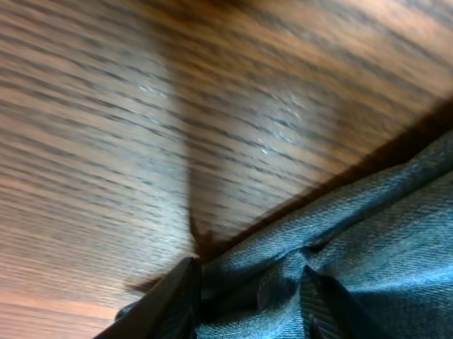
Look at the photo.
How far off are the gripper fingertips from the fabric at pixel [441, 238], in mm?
52
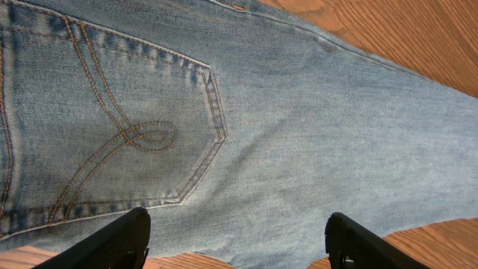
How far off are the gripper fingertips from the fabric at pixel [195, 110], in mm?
126
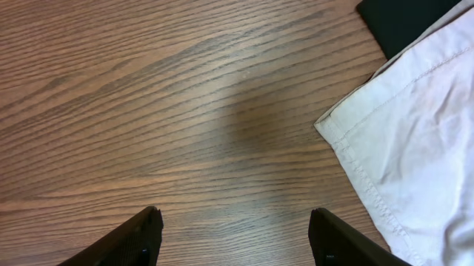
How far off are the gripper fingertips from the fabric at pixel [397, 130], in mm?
210
